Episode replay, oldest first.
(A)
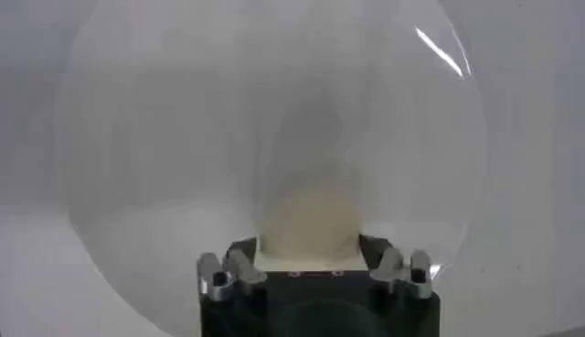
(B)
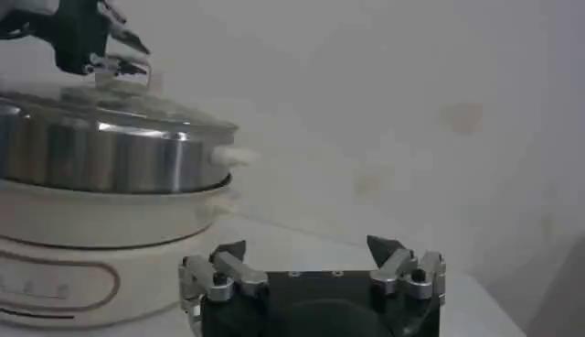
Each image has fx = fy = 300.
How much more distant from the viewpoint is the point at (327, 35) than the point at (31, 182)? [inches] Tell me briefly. 14.6 in farther.
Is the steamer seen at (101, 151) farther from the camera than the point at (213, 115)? no
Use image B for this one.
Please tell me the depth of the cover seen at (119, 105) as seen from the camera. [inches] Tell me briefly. The cover seen at (119, 105) sits about 11.3 in away.
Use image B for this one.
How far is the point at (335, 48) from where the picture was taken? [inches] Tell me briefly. 24.5 in or so.
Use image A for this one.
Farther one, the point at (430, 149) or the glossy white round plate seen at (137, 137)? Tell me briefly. The farther one is the point at (430, 149).
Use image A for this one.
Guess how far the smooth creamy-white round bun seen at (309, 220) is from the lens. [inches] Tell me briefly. Approximately 9.3 in.
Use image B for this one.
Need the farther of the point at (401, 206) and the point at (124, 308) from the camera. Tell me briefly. The point at (401, 206).
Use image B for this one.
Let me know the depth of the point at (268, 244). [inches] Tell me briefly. Roughly 23.3 in.
